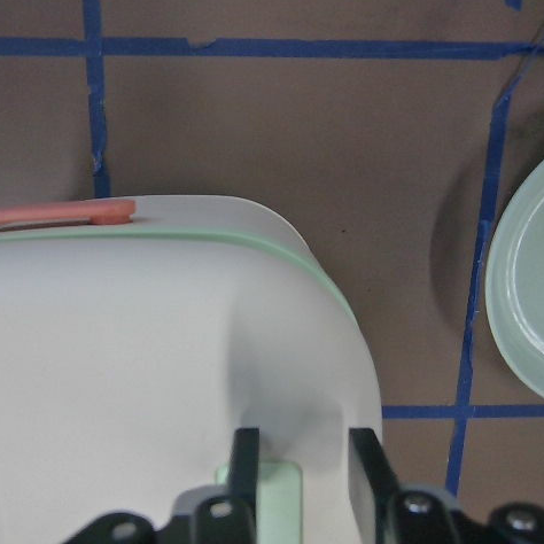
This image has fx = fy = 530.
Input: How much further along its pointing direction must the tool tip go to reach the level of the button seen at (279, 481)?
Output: Roughly 7mm
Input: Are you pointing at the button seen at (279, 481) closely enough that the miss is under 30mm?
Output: Yes
